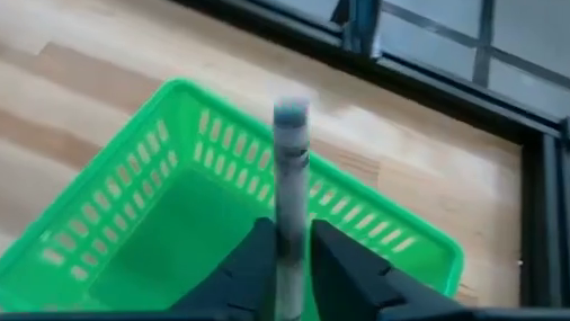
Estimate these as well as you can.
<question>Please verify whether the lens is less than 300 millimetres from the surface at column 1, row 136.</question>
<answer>Yes</answer>
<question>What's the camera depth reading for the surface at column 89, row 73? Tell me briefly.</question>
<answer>About 221 millimetres.</answer>
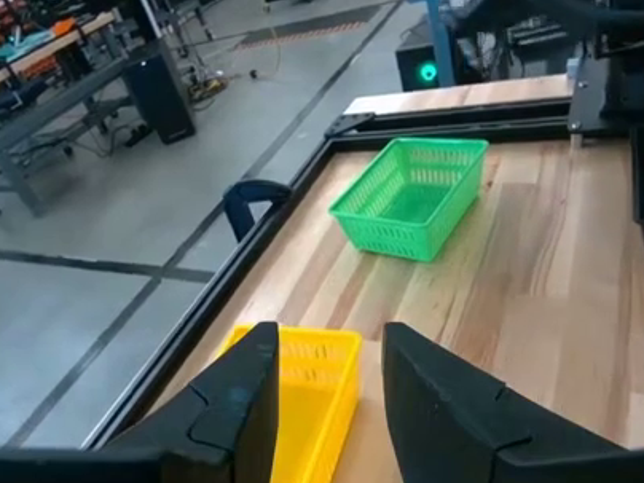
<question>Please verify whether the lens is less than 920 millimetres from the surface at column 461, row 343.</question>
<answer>Yes</answer>
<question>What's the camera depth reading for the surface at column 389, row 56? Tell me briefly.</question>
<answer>About 3710 millimetres.</answer>
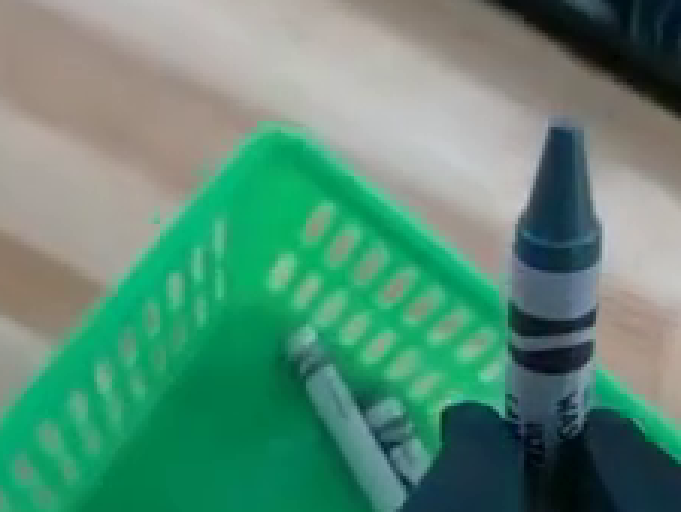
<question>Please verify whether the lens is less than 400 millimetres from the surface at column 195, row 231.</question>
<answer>Yes</answer>
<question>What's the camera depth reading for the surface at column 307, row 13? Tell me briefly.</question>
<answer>About 269 millimetres.</answer>
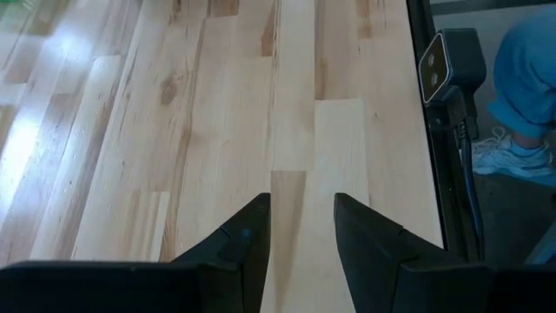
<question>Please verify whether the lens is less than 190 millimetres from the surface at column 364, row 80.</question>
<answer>No</answer>
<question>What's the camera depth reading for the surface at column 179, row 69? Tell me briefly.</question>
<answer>About 310 millimetres.</answer>
